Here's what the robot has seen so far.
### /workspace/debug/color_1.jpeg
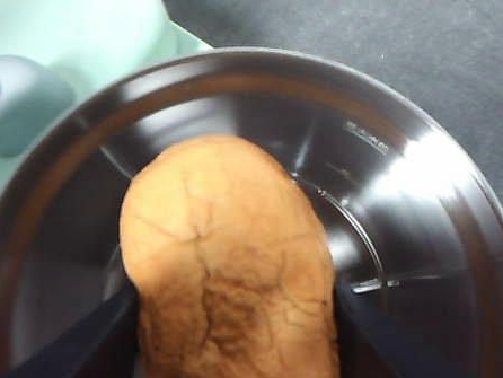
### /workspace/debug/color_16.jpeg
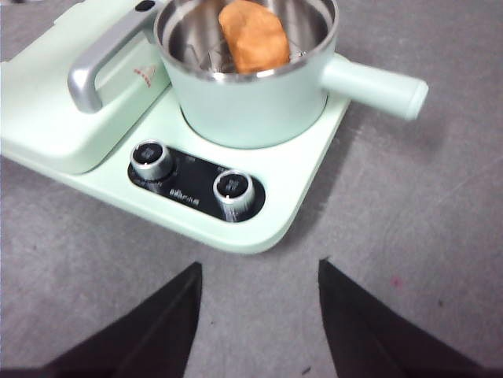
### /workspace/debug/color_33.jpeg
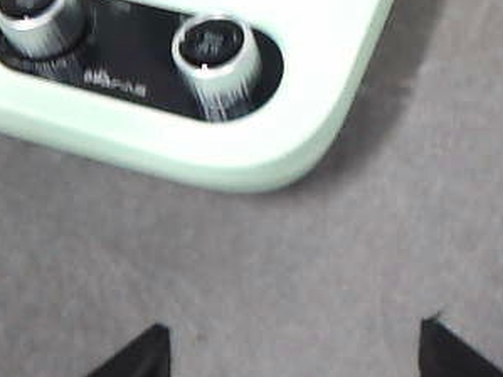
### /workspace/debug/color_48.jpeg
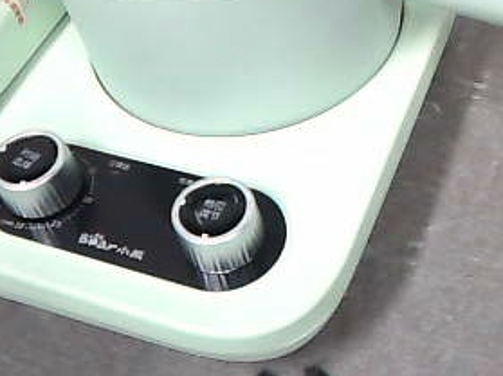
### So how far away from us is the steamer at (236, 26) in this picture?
0.307 meters.

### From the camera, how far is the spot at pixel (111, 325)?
0.327 meters.

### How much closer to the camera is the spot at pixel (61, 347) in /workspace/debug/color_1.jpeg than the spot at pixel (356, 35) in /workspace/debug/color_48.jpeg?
0.247 meters.

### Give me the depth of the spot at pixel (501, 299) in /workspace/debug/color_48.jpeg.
0.349 meters.

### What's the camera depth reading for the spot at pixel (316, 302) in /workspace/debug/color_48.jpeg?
0.302 meters.

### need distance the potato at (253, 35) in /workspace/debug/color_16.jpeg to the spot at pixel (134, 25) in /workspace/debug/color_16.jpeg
0.122 meters.

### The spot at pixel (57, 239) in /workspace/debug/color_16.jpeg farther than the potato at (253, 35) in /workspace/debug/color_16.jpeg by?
0.065 meters.

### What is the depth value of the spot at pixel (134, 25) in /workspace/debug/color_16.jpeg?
0.335 meters.

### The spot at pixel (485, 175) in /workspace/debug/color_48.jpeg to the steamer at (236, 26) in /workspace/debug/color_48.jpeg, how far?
0.155 meters.

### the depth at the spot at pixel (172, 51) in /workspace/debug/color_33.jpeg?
0.320 meters.

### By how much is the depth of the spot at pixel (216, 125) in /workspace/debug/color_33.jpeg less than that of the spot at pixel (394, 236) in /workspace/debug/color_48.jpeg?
0.077 meters.

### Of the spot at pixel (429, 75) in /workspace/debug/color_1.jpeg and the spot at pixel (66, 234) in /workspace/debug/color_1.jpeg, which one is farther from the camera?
The spot at pixel (429, 75) in /workspace/debug/color_1.jpeg.

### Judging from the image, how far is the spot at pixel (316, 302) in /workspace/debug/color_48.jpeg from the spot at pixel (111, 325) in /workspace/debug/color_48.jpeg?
0.085 meters.

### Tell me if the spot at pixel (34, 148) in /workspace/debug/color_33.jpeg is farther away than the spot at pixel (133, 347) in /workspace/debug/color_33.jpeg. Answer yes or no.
Yes.

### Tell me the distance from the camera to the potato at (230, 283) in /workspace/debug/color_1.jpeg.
0.111 meters.

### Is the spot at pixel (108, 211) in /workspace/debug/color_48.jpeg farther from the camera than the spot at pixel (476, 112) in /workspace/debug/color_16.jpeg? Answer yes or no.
No.

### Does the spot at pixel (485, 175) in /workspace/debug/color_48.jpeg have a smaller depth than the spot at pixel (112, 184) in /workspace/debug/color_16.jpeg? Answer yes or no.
No.

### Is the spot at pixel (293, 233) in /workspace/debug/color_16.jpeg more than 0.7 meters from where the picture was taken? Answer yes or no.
No.

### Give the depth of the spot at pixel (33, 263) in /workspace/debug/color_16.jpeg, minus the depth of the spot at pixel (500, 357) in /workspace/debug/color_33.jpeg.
0.054 meters.

